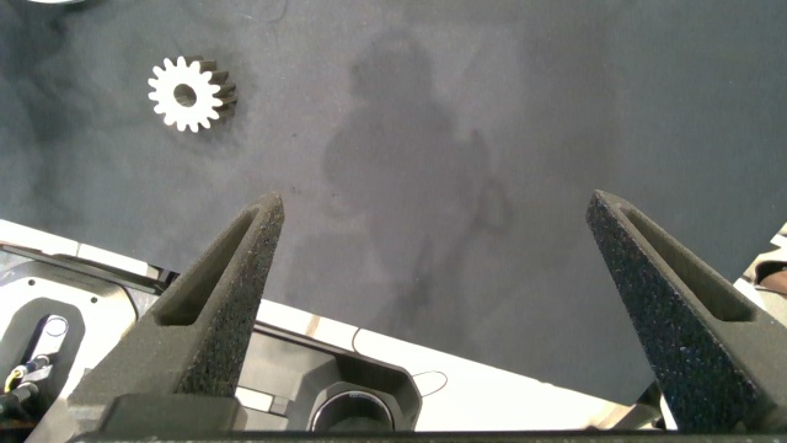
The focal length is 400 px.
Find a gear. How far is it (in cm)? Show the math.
Pixel: (194, 97)
Opposite edges: (185, 57), (198, 129)
Size in pixels = √((198 - 185)² + (129 - 57)²) = 73 px
Physical size ≈ 4.8 cm
Depth = focal length · physical size / size in pixels = 400 · 4.8 / 73 = 26.3 cm
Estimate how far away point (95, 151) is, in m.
0.317
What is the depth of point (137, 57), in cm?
29.0
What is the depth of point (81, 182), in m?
0.327
